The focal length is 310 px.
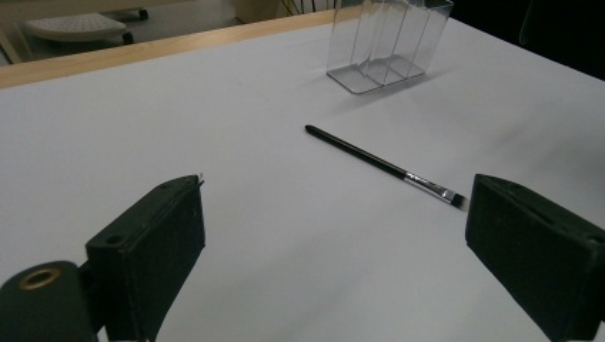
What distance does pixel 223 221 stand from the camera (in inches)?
8.47

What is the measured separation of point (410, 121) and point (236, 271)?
0.231 metres

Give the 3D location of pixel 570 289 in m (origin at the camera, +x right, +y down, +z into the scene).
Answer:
(0.054, 0.024, 0.061)

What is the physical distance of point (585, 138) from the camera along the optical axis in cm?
32.8

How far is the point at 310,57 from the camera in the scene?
40.2cm

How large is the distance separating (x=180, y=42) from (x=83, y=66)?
0.129 m

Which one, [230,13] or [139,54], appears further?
[230,13]

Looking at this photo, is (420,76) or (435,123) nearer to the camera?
(435,123)

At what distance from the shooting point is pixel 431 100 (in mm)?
356

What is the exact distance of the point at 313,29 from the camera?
1.534ft

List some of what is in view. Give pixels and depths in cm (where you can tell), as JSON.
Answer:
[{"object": "clear divided organizer", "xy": [388, 43]}, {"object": "thin black brush", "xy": [385, 166], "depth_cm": 26.3}]

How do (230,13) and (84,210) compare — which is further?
(230,13)

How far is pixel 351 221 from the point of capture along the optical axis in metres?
0.225

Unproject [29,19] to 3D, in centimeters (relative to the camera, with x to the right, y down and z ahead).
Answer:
(-94.4, -52.4, 106.6)

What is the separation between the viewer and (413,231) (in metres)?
0.224

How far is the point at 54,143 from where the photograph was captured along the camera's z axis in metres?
0.253

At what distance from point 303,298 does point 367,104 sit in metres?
0.225

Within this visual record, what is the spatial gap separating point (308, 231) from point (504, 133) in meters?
0.248
